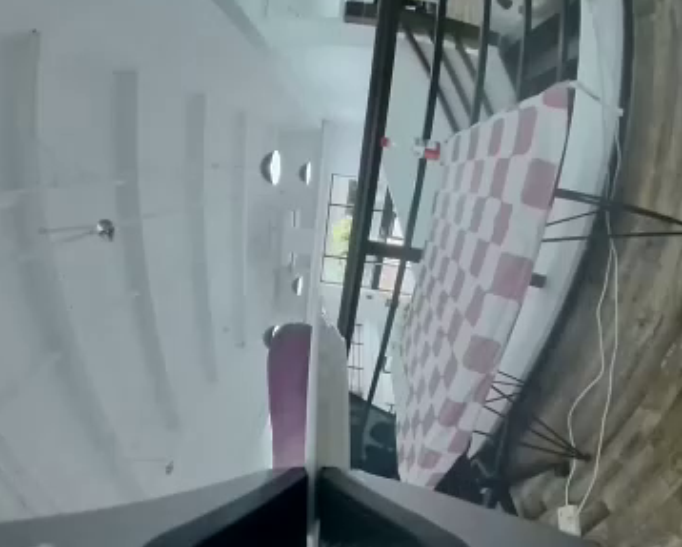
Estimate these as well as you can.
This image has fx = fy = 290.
Question: What's the depth of point x=555, y=164 in this frame? Tell me briefly.
Answer: Maybe 0.475 m.

Question: Tell me how far into the scene point x=488, y=384 sits, measured from the camera. Tell me briefly.
Answer: Approximately 0.626 m.

Question: Check whether point x=454, y=182 lies at a greater depth than point x=507, y=492.
Answer: no

Question: What's the z-distance of point x=441, y=204 from the camera? Tell me briefly.
Answer: Estimated at 1.034 m.

Question: Which has more distance from the camera: point x=557, y=121 or point x=364, y=210? Tell me briefly.
Answer: Farther: point x=364, y=210

